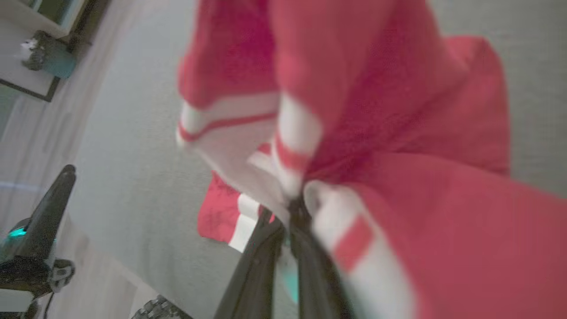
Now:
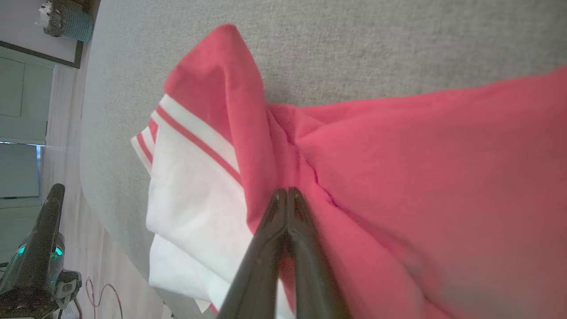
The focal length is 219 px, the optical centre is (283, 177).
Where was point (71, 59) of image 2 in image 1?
[44, 93]
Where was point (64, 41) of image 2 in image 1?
[40, 75]
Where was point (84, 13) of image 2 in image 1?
[67, 53]
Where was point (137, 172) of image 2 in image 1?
[158, 165]
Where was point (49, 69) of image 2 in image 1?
[10, 100]
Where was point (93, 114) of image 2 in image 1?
[103, 128]
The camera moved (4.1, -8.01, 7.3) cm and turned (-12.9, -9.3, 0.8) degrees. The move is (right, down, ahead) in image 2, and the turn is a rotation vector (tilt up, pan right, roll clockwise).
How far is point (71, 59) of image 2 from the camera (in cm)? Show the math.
Match in image 1: (44, 93)
Lens distortion: too large to triangulate
Depth by eye ~ 148.4 cm
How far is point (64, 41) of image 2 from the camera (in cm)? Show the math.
Match in image 1: (40, 75)
Lens distortion: too large to triangulate
Depth by eye ~ 139.5 cm
